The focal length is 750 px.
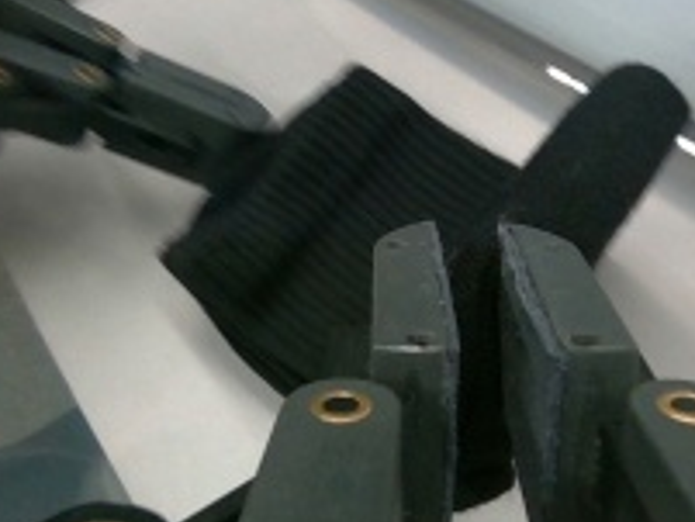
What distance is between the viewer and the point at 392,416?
6.7cm

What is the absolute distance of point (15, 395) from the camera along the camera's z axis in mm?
204

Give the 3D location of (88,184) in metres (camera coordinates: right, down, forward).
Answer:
(-0.082, -0.025, 0.246)

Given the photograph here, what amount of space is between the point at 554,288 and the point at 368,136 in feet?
0.349

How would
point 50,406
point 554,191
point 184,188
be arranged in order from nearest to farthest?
1. point 554,191
2. point 50,406
3. point 184,188

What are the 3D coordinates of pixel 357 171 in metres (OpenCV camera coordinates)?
(0.003, -0.022, 0.181)

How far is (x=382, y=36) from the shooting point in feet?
0.843

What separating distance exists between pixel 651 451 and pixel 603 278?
0.125 meters

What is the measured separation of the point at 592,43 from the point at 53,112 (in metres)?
0.144

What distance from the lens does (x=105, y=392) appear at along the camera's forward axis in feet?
0.649

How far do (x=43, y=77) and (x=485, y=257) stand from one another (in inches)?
4.81

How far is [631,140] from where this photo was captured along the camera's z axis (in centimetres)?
12.8

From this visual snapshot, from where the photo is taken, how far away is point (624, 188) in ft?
0.404

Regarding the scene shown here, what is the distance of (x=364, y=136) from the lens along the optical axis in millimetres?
183

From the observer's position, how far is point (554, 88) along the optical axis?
0.224m

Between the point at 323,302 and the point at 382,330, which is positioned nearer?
the point at 382,330

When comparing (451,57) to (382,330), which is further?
(451,57)

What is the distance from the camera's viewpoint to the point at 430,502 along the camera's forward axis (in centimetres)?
7.8

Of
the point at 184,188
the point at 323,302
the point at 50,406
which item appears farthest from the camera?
the point at 184,188

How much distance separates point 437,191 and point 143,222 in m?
0.099

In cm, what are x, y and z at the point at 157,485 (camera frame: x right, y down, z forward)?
(-4.4, 5.2, 17.9)

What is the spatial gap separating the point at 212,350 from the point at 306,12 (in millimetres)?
140

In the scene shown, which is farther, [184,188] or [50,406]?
[184,188]
